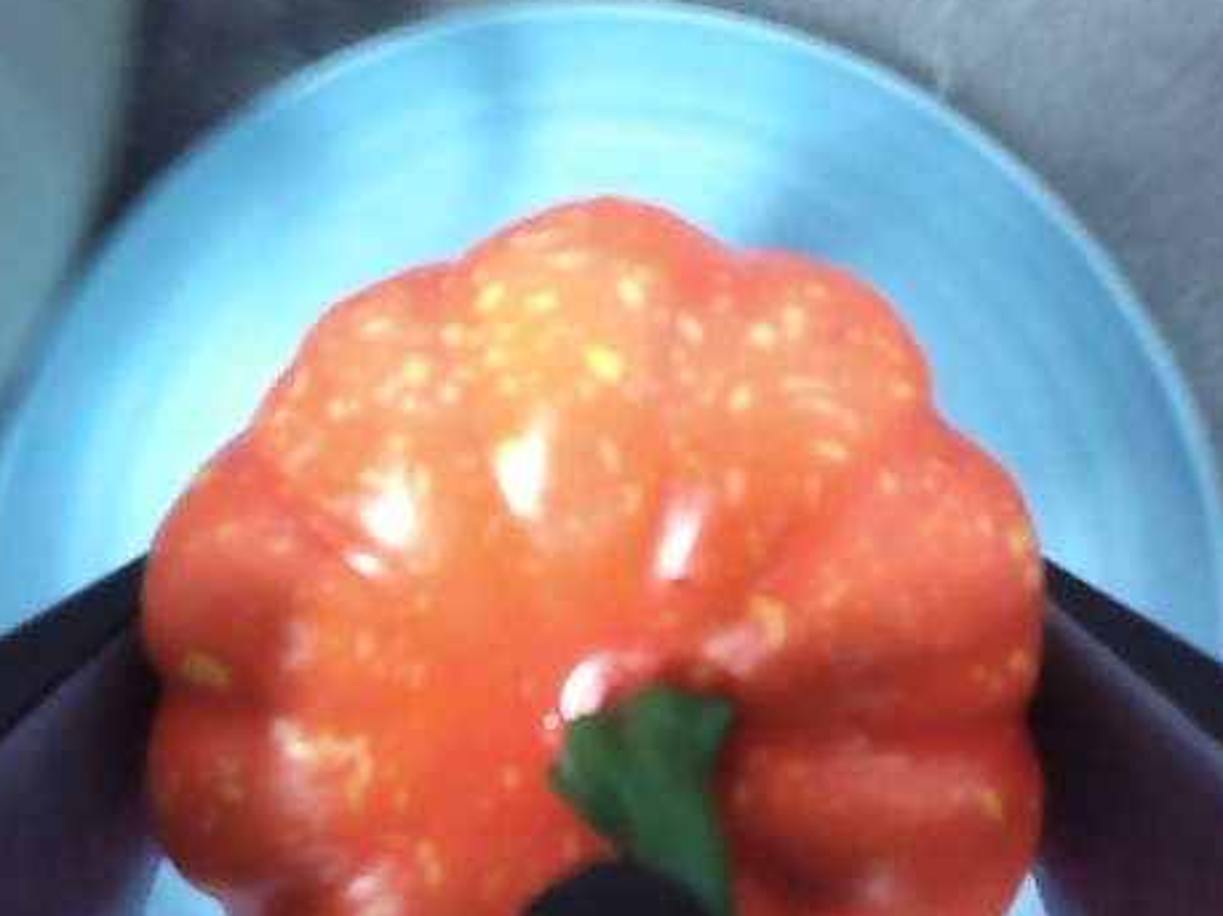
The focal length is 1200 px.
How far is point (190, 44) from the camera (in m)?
0.24
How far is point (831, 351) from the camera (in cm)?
10.1
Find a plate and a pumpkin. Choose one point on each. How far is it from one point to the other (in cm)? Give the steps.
Plate: at (602, 113), depth ~ 21.9 cm
Pumpkin: at (602, 578), depth ~ 9.0 cm
Difference across the image ~ 5.7 cm
Depth difference = 21.9 - 9.0 = 12.9 cm
Total distance = sqrt(difference across the image**2 + depth difference**2) = sqrt(5.7**2 + 12.9**2) = 14.1 cm
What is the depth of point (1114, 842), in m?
0.10
